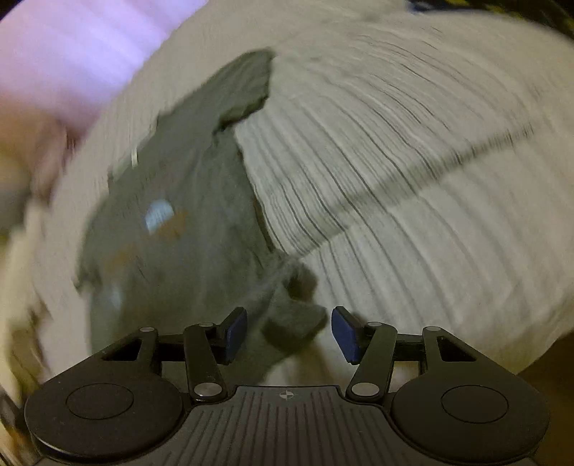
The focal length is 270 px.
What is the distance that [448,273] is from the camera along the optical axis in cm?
15.3

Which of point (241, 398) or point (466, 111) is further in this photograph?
point (466, 111)

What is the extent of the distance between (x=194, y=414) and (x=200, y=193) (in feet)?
0.913

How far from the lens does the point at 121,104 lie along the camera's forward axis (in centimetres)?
72.3

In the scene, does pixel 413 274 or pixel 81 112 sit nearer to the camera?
pixel 413 274

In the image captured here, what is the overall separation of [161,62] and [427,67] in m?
0.816

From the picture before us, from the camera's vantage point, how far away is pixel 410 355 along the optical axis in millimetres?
83

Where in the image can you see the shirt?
[292, 323]

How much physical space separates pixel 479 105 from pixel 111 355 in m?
0.285

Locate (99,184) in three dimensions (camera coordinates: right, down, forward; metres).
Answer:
(-0.492, -0.161, 0.545)

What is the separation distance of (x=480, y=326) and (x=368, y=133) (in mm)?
176

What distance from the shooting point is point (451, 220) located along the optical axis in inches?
6.32

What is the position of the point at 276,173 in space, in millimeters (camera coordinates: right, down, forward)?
(-14, -69, 246)

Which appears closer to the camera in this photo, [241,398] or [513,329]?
[241,398]

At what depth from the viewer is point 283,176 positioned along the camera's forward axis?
241 mm

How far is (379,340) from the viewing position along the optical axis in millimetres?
82

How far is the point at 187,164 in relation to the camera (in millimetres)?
332

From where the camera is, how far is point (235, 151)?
0.287 meters

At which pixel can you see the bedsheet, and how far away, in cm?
(413,197), 17.9 cm
